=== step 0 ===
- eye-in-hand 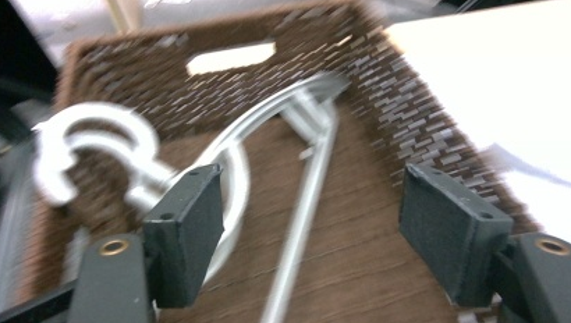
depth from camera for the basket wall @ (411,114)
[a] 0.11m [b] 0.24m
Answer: b
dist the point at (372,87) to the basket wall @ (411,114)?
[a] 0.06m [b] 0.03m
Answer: a
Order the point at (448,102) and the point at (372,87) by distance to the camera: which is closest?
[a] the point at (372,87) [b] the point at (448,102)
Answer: a
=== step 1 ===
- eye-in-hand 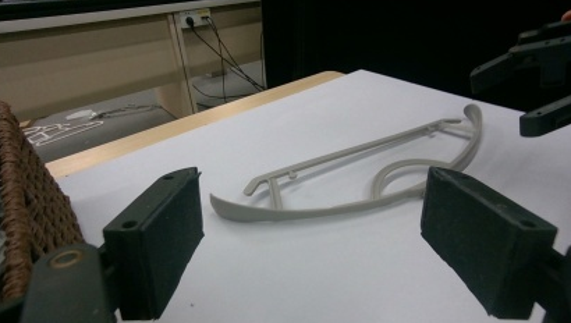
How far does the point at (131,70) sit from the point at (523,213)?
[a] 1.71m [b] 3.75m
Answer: a
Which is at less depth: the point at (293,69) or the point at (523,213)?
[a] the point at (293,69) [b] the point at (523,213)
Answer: b
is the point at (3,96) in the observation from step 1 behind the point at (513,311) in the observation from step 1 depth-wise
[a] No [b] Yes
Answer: b
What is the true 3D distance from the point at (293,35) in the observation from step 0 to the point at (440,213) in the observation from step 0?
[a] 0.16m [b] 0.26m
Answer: b
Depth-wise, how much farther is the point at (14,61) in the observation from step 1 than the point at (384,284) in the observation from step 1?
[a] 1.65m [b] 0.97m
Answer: b
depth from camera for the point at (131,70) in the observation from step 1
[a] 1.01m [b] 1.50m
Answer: b
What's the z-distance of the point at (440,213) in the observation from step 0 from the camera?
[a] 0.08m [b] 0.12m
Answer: a
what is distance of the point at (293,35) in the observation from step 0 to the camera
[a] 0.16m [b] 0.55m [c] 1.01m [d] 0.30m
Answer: d
